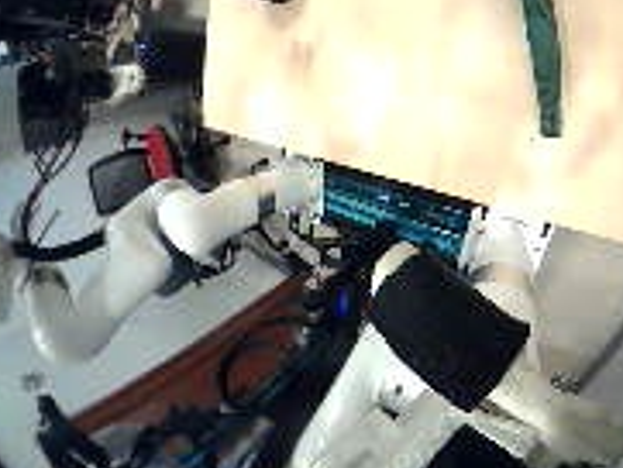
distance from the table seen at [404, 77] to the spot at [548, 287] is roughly 1.19 meters
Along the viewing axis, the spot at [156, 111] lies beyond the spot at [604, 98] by 2.10 meters.
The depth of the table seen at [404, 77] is 0.32 meters.
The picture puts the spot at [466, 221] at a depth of 0.39 meters.
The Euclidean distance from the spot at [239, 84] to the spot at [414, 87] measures 0.45 meters.
